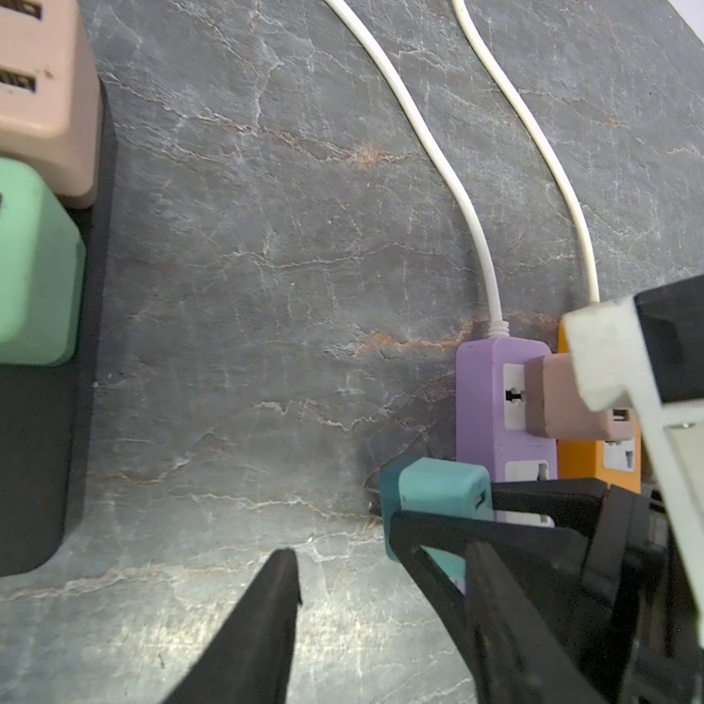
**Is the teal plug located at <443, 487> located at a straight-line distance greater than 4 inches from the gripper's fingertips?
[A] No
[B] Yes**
[A] No

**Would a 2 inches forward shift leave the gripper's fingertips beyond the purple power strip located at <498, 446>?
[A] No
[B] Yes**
[A] No

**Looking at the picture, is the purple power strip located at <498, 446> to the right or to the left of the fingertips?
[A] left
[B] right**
[B] right

